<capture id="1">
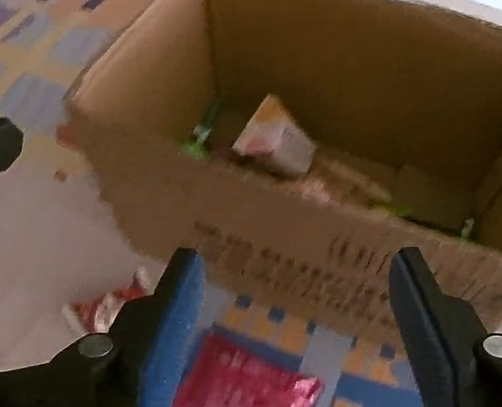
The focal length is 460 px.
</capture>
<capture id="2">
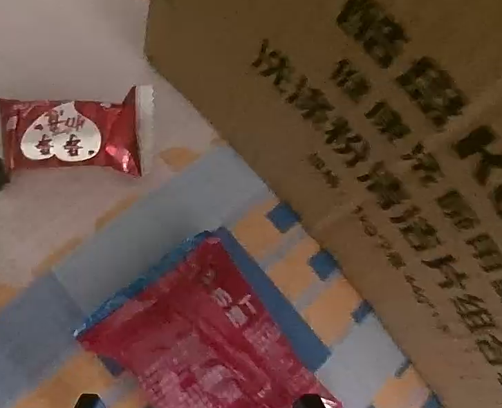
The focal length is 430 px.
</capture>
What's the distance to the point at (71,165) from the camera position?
14.2 centimetres.
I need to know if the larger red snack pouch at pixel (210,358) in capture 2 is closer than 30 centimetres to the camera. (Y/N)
Y.
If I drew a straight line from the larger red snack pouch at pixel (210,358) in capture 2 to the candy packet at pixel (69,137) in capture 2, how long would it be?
8.3 centimetres.
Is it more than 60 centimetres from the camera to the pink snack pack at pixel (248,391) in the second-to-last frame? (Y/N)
N.
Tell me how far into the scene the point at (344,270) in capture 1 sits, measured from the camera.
20.0 centimetres.
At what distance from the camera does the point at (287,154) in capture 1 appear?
31.4 centimetres.
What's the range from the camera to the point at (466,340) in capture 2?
11.7 centimetres.
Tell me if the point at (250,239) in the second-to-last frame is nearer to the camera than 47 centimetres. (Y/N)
Y.
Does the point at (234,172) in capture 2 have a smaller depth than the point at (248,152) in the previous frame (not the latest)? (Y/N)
Y.
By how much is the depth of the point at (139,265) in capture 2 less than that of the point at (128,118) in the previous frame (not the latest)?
11.4 centimetres.
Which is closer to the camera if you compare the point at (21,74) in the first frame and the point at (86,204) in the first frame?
The point at (86,204) in the first frame.
